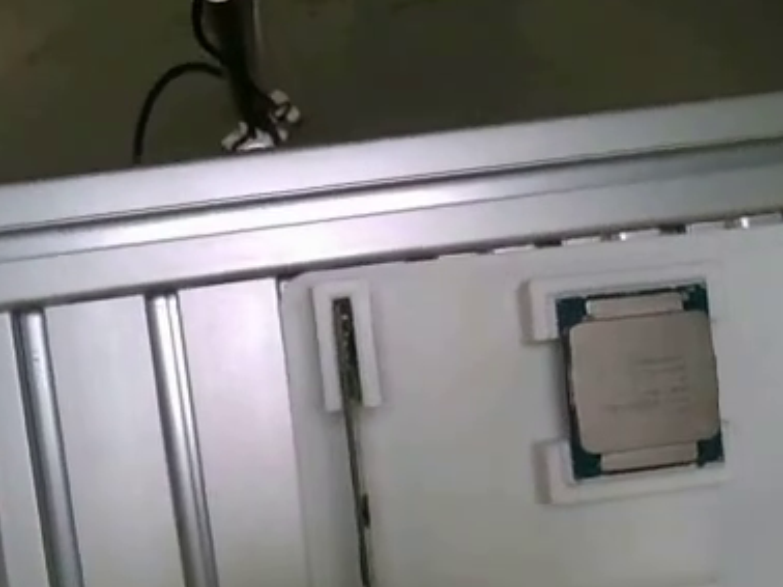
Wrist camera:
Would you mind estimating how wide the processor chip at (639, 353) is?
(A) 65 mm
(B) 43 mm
(B)
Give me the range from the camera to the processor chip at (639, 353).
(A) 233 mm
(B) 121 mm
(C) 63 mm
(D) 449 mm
(A)
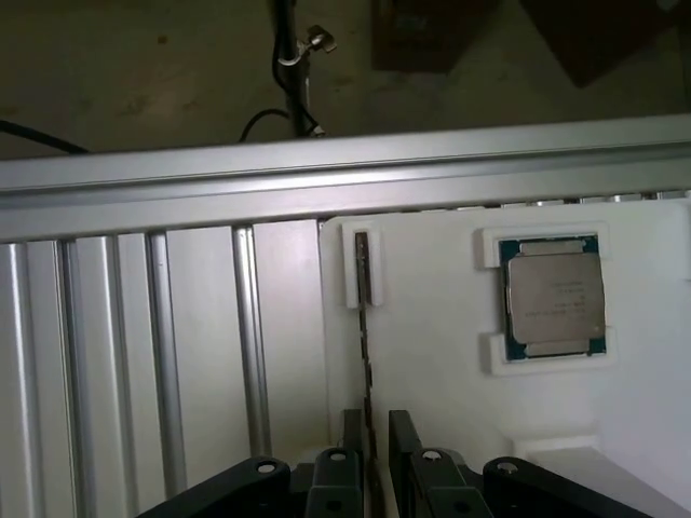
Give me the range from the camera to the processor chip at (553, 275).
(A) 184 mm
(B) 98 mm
(A)
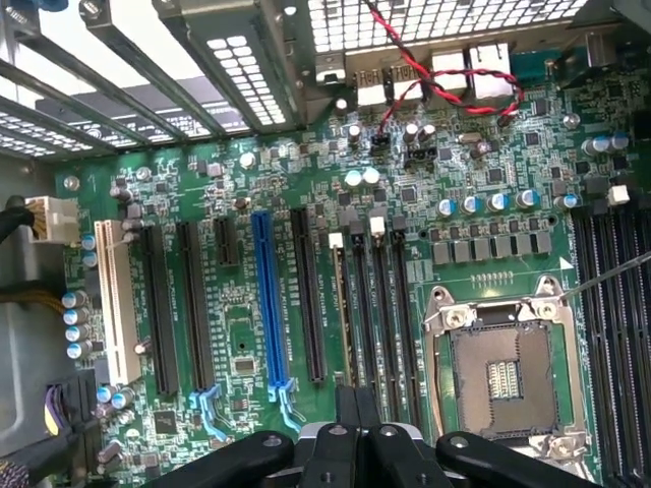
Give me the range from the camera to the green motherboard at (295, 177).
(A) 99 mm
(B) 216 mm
(B)
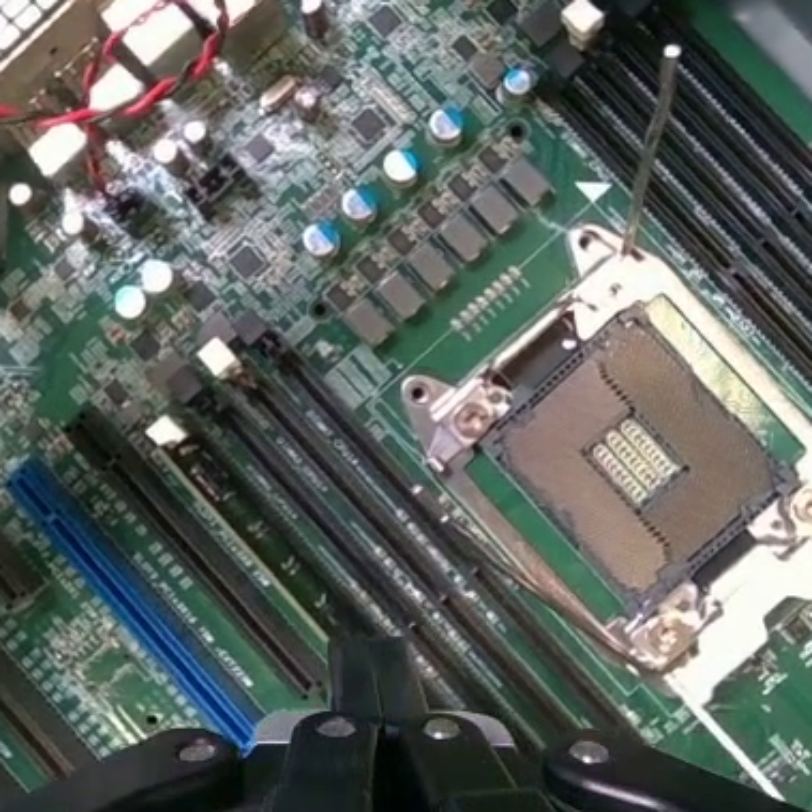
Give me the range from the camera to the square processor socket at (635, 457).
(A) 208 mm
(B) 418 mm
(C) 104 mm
(A)
